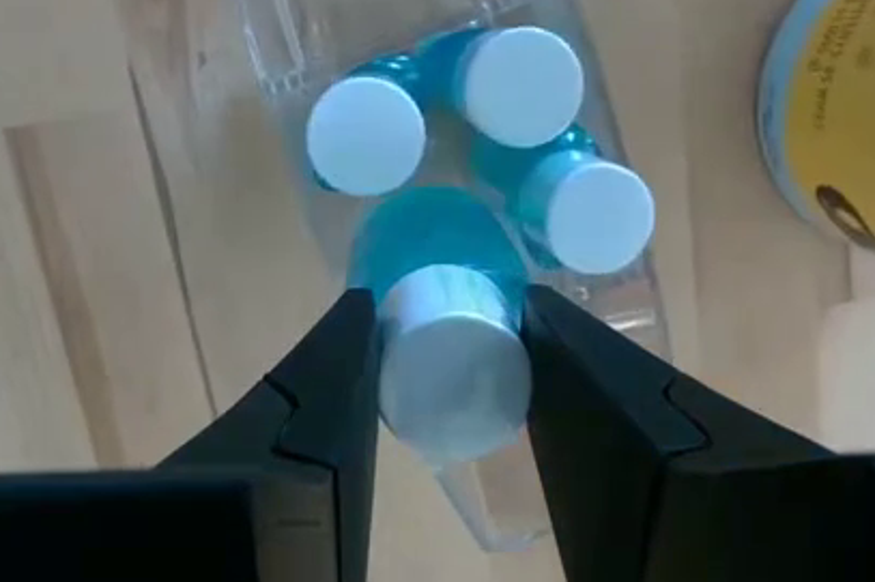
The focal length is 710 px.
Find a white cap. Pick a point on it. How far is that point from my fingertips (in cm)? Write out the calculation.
Where the fingertips would meet: at (462, 326), depth ≈ 10.9 cm
White cap: at (456, 366), depth ≈ 9.6 cm
Ahead = object depth − fingertip depth = 9.6 − 10.9 = -1.3 cm
Right of the fingertips ≈ -0.2 cm
Down from the fingertips ≈ 0.3 cm
Total distance = √(ahead² + right² + down²) = √((-1.3)² + (-0.2)² + 0.3²) = 1.3 cm
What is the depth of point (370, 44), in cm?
22.2
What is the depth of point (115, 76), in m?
0.220
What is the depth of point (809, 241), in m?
0.245
